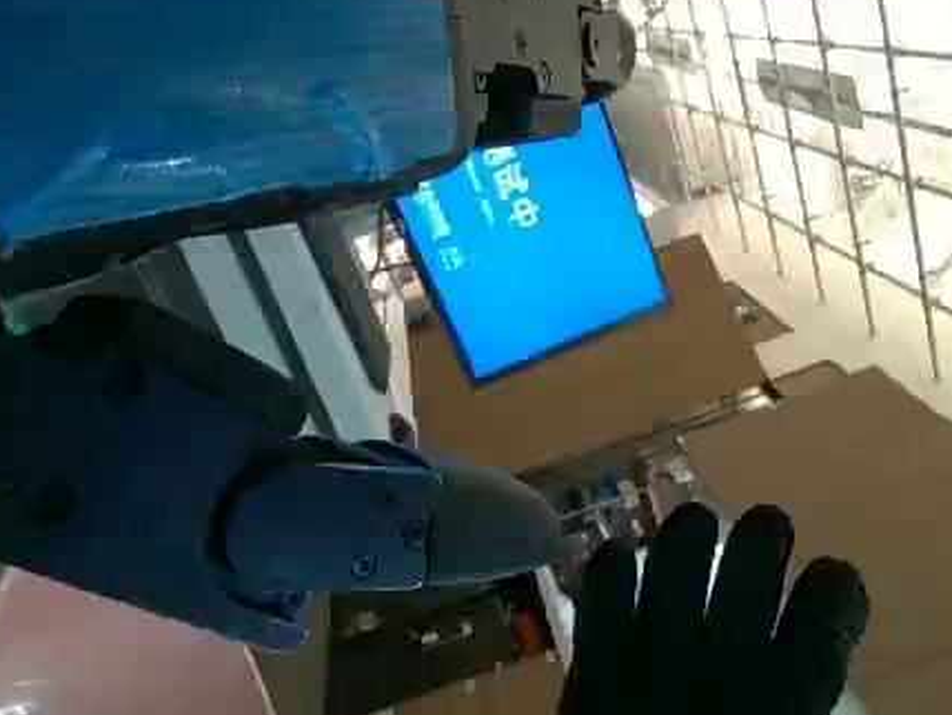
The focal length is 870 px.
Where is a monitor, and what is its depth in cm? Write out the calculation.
Pixel: (535, 258)
Edges: (429, 287), (635, 204)
Size in pixels = √((635 − 429)² + (287 − 204)²) = 222 px
True size ≈ 33.2 cm
Distance = focal length × true size / size in pixels = 870 × 33.2 / 222 = 130.1 cm
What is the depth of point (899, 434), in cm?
315.8
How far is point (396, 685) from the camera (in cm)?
290.4
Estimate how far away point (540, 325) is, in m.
1.333
